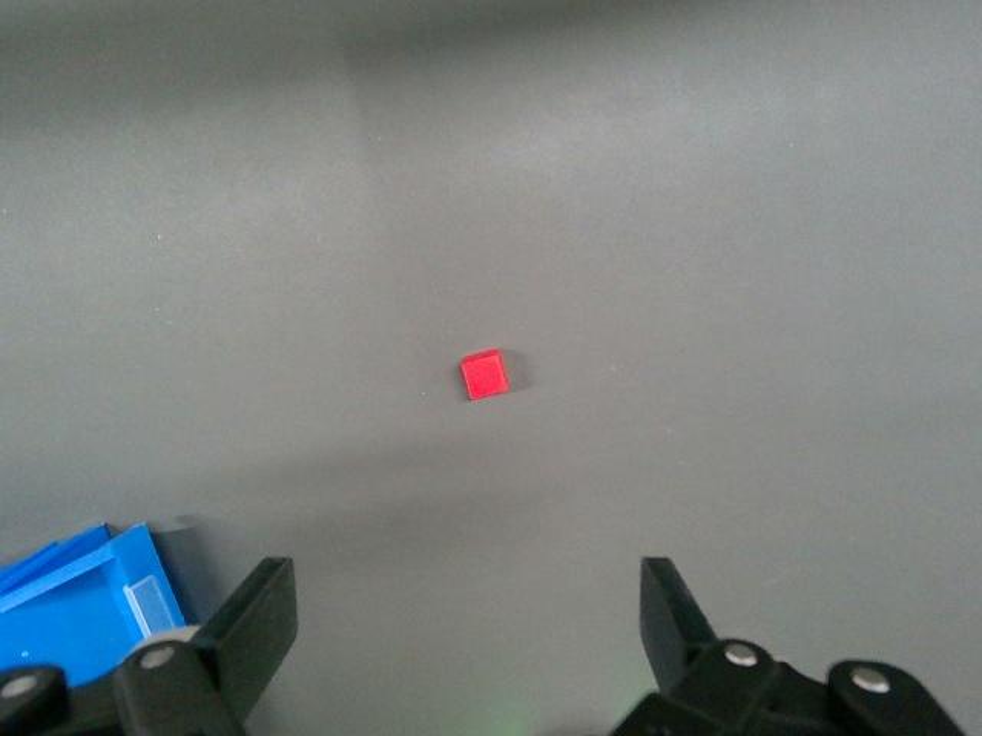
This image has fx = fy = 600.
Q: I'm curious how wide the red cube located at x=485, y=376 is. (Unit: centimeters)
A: 4
